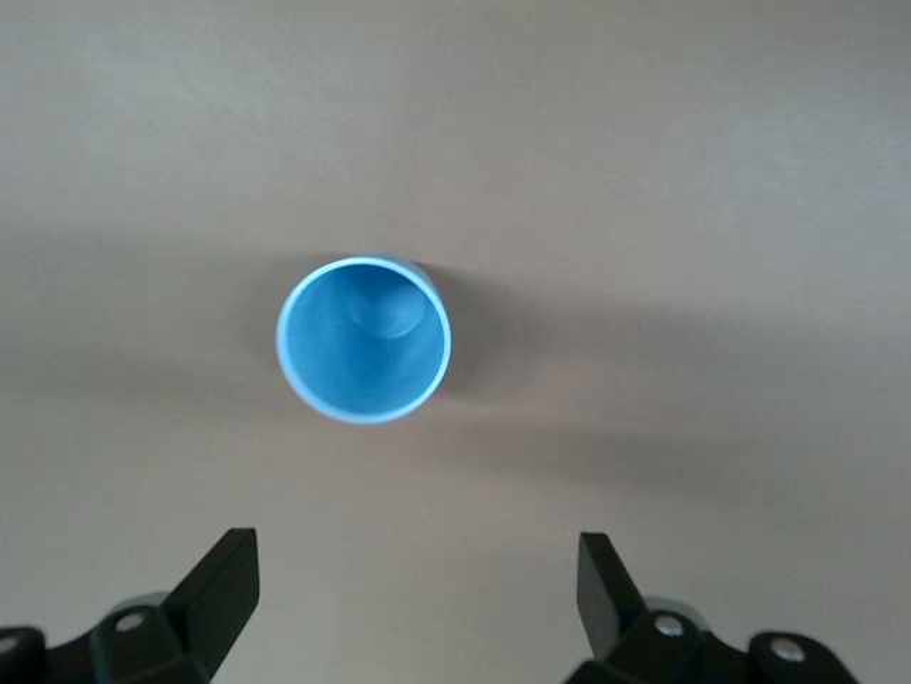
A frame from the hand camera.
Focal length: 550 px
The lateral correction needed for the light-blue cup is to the left.
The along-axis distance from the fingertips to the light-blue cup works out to 202 mm.
